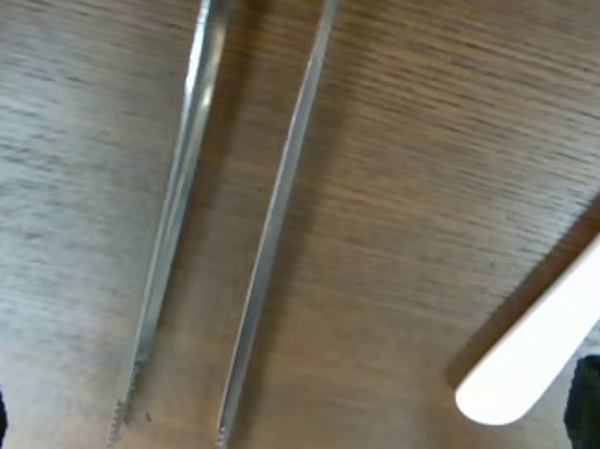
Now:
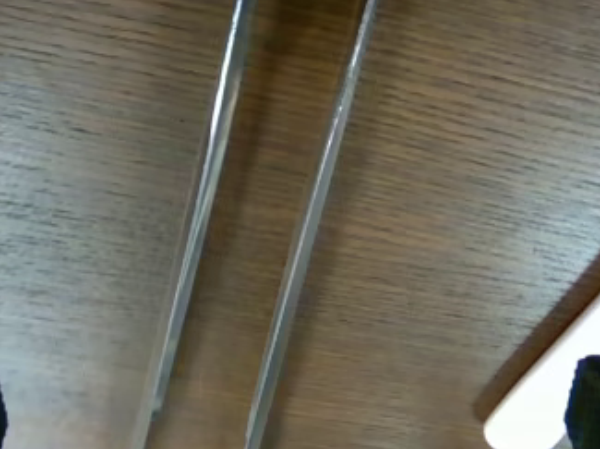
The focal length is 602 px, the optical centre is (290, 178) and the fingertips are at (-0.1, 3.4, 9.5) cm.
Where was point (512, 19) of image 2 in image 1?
out of view
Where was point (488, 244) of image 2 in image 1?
[462, 211]
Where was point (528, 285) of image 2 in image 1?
[501, 254]
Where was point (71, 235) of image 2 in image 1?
[64, 181]
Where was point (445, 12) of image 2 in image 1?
out of view
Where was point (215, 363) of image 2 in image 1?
[199, 314]
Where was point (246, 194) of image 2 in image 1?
[230, 148]
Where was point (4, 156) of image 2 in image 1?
[3, 100]
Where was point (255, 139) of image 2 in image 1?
[238, 95]
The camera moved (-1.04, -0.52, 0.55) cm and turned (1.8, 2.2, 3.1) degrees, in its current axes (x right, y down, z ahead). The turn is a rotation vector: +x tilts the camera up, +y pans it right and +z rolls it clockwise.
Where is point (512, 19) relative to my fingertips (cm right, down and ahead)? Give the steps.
In image 1: out of view, so can't triangulate
Estimated depth: about 11.3 cm
Right of the camera = (x - centre x) * depth / focal length = (512 - 290) * 11.3 / 602 = 4.2 cm
Down from the camera = (y - centre y) * depth / focal length = (19 - 178) * 11.3 / 602 = -3.0 cm
From the fingertips = (right, down, depth) - fingertips = (4.2, -3.0, 11.3) - (-0.1, 3.4, 9.5) = (4.3, -6.4, 1.8) cm
Between the fingers? no
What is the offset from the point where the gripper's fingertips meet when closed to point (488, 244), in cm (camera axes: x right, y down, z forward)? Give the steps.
In image 1: (462, 211)
Lens distortion: small
With the camera's turn undone = (462, 211) rotated by (-1.8, -2.2, -3.1) degrees = (440, 221)
Shift in x = 440 - 488 = -48 px
Pixels from centre = 440 - 290 = 150 px
Depth = (focal length * move right - pixels from centre * move ahead) / shift = (602 * (-1.04) - 150 * 0.55) / (-48) = (-626.08 - 82.5) / (-48) = -708.58 / (-48) = 14.8 cm
Right of the camera = (x - centre x) * depth / focal length = (488 - 290) * 14.8 / 602 = 4.9 cm
Down from the camera = (y - centre y) * depth / focal length = (244 - 178) * 14.8 / 602 = 1.6 cm
From the fingertips = (right, down, depth) - fingertips = (4.9, 1.6, 14.8) - (-0.1, 3.4, 9.5) = (5.0, -1.8, 5.3) cm
Between the fingers? no
